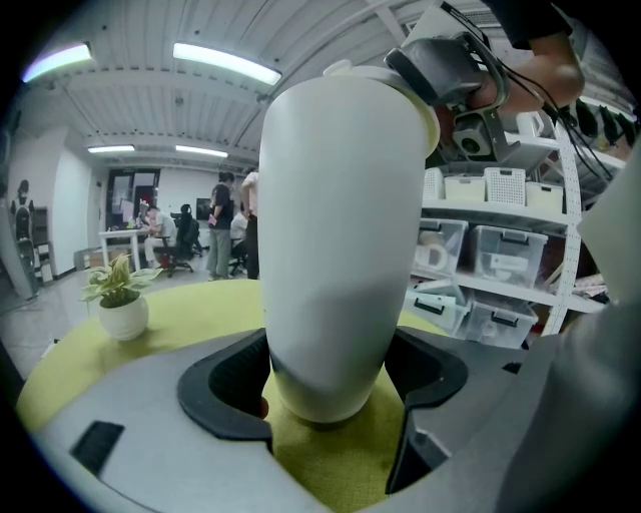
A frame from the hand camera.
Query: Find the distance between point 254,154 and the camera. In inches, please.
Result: ~137.8 in
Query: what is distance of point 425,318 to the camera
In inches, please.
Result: ~29.3 in
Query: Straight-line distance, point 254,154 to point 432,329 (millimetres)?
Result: ~4858 mm
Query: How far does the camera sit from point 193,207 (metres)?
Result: ~3.693 m
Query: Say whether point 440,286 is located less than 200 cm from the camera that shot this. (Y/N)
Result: Y
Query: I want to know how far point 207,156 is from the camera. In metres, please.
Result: ~3.109 m
